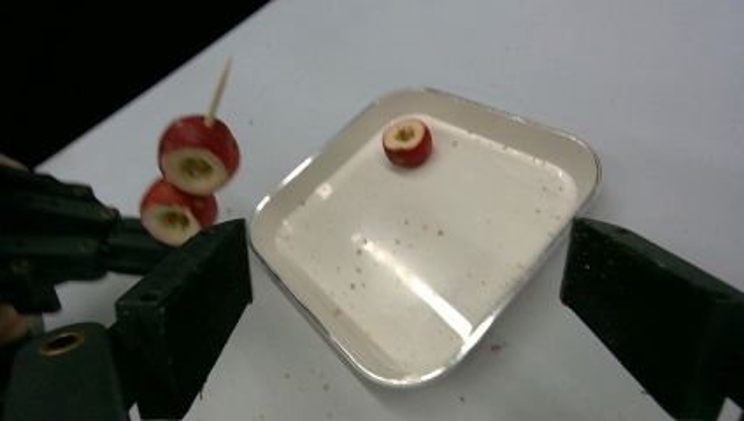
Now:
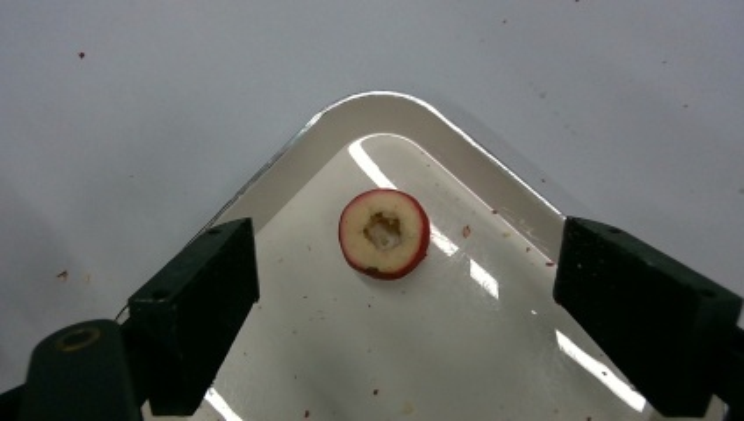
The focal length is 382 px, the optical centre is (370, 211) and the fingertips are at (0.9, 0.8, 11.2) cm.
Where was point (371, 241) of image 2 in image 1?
[398, 139]
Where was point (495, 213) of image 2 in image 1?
[470, 134]
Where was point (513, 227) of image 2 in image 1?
[481, 137]
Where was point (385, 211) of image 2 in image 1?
[406, 127]
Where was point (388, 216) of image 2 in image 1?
[407, 129]
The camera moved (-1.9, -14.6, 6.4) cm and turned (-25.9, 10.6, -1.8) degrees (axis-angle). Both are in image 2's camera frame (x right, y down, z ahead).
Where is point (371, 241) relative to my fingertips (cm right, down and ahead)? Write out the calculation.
In image 1: (398, 139)
Lens distortion: small
With the camera's turn undone = (398, 139) rotated by (25.9, -10.6, 1.8) degrees = (330, -74)
Disparity in y = -74 - 241 = -315 px
Pixels from centre = -74 - 211 = -285 px
Depth = (focal length × move down - pixels from centre × move ahead) / disparity = (382 × (-14.6) - (-285) × 6.4) / (-315) = (-5577.2 - (-1824)) / (-315) = -3753.2 / (-315) = 11.9 cm
Right of the camera = (x - centre x) × depth / focal length = (371 - 370) × 11.9 / 382 = 0.0 cm
Down from the camera = (y - centre y) × depth / focal length = (241 - 211) × 11.9 / 382 = 0.9 cm
Offset = (right, down, depth) - fingertips = (0.0, 0.9, 11.9) - (0.9, 0.8, 11.2) = (-0.9, 0.1, 0.7) cm
Between the fingers? maybe
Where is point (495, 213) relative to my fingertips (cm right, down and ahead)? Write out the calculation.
In image 1: (470, 134)
Lens distortion: small
With the camera's turn undone = (470, 134) rotated by (25.9, -10.6, 1.8) degrees = (416, -70)
Disparity in y = -70 - 213 = -283 px
Pixels from centre = -70 - 211 = -281 px
Depth = (focal length × move down - pixels from centre × move ahead) / disparity = (382 × (-14.6) - (-281) × 6.4) / (-283) = (-5577.2 - (-1798.4)) / (-283) = -3778.8 / (-283) = 13.4 cm
Right of the camera = (x - centre x) × depth / focal length = (495 - 370) × 13.4 / 382 = 4.4 cm
Down from the camera = (y - centre y) × depth / focal length = (213 - 211) × 13.4 / 382 = 0.1 cm
Offset = (right, down, depth) - fingertips = (4.4, 0.1, 13.4) - (0.9, 0.8, 11.2) = (3.5, -0.7, 2.2) cm
Between the fingers? no
